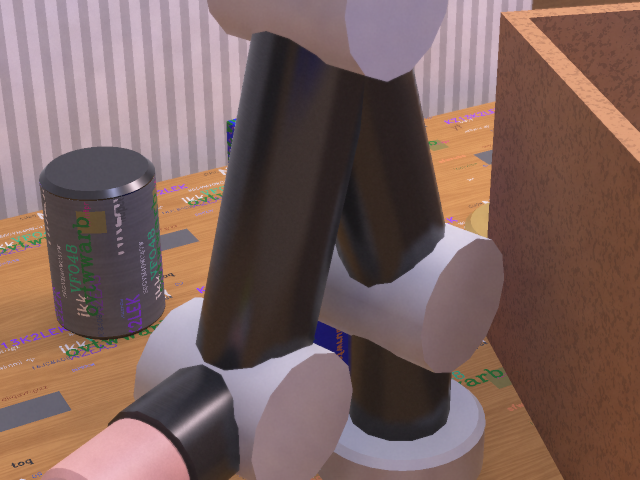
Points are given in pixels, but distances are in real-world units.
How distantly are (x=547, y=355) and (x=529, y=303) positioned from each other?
0.037 metres

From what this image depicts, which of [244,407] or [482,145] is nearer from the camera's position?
[244,407]

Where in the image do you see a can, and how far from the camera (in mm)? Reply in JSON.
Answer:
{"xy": [103, 241], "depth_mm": 837}

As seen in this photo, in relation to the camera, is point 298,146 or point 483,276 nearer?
point 298,146

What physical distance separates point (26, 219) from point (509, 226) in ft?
1.343

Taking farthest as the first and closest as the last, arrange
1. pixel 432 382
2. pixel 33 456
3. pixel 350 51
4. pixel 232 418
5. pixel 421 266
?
1. pixel 33 456
2. pixel 432 382
3. pixel 421 266
4. pixel 232 418
5. pixel 350 51

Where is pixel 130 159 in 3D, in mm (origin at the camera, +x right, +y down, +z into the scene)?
(-123, -52, 863)

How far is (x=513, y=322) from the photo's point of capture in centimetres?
81.3

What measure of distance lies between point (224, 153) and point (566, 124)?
0.504m

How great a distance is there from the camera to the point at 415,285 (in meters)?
0.659

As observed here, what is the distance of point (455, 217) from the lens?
1024mm

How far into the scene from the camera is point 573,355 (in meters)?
0.711

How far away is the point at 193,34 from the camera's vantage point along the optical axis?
108.1 cm

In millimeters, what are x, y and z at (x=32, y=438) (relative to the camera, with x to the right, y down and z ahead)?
(-170, 117, 784)

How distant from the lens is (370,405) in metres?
0.717

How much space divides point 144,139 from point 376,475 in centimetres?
47.6

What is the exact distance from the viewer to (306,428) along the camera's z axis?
2.113ft

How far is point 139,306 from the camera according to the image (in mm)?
870
